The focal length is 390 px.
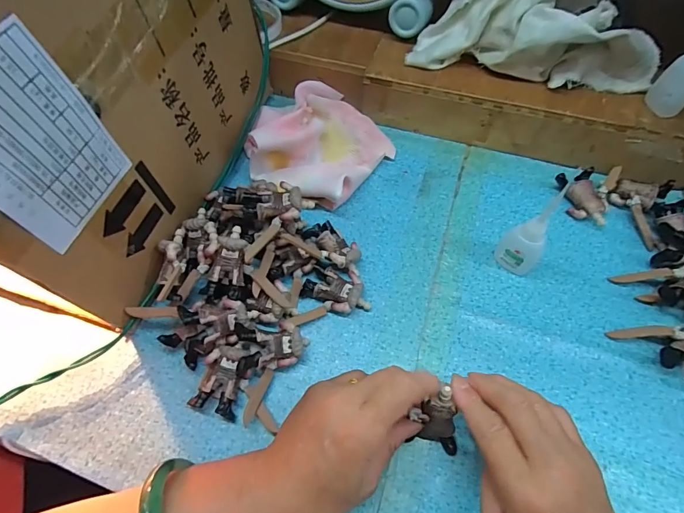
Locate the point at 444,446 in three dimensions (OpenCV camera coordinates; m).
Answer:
(0.077, 0.142, 0.292)

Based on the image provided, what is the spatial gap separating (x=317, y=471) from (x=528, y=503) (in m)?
0.116

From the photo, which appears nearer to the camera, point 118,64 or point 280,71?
point 118,64

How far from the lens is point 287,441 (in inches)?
9.89

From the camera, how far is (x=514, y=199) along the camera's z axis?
15.83 inches

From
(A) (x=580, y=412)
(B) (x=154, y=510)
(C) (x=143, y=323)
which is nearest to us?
(B) (x=154, y=510)

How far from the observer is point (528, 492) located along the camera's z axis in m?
0.211

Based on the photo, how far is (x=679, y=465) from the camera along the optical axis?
0.283 meters

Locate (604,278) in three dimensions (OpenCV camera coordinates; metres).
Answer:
(0.238, 0.020, 0.356)

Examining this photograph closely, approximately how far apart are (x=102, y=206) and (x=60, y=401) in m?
0.169

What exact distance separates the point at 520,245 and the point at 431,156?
0.151 meters

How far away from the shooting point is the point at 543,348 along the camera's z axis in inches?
12.84

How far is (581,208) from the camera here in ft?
1.255

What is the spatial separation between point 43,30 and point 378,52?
0.327 m

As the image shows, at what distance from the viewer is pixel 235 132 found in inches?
16.07

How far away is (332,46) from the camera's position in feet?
1.441

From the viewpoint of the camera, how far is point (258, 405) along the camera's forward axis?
30.0 centimetres

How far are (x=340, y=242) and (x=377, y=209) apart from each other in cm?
6.4

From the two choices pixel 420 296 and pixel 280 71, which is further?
pixel 280 71

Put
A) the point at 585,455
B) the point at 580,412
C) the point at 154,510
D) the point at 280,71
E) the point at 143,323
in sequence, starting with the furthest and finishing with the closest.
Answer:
1. the point at 280,71
2. the point at 143,323
3. the point at 580,412
4. the point at 585,455
5. the point at 154,510

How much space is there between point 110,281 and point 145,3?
7.79 inches

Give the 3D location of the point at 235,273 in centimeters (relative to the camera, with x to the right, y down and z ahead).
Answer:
(-8.5, 1.3, 31.4)

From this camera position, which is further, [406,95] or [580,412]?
[406,95]
